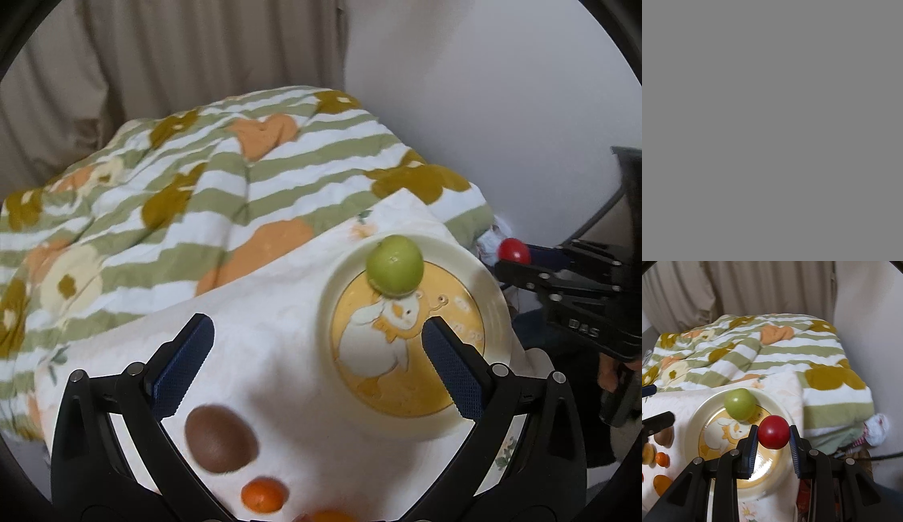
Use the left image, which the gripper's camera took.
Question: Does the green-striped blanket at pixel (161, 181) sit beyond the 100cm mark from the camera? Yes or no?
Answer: No

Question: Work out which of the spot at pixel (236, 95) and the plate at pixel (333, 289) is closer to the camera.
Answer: The plate at pixel (333, 289)

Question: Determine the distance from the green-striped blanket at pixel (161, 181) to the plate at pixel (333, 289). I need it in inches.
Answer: Approx. 25.1in

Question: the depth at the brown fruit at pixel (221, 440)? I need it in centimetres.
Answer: Approx. 13.1cm

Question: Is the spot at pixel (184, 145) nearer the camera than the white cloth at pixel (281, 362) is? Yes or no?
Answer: No

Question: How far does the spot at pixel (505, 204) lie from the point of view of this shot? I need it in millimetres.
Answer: Approx. 583mm

